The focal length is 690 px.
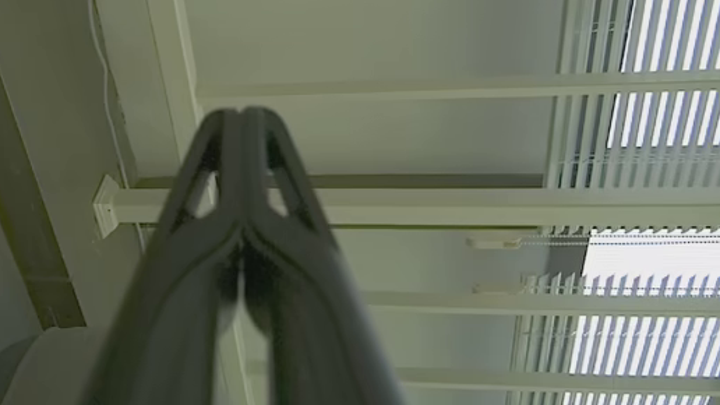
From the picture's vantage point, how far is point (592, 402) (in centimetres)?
131.7

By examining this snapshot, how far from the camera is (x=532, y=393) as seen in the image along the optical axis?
51.52 inches

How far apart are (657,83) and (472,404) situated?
684 millimetres

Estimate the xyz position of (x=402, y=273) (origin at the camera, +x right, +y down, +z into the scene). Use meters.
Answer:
(0.065, 0.112, 1.204)

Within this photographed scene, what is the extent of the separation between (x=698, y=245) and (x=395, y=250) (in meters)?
0.436

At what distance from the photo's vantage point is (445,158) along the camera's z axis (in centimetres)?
113.8

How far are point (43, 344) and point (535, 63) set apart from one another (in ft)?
2.476

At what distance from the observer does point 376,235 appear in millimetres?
1176

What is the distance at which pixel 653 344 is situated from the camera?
1.238 metres

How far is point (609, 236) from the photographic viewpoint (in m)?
1.122

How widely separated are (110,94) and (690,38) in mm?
822

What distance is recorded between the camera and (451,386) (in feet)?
4.259

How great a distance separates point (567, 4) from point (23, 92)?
27.08 inches

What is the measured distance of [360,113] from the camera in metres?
1.095

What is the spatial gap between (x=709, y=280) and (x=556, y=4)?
0.498 m

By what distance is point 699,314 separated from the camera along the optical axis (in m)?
1.161

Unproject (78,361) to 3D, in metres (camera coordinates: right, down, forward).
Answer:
(-0.306, 0.176, 0.737)

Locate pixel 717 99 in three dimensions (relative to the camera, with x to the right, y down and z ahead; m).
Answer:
(0.471, -0.142, 1.002)
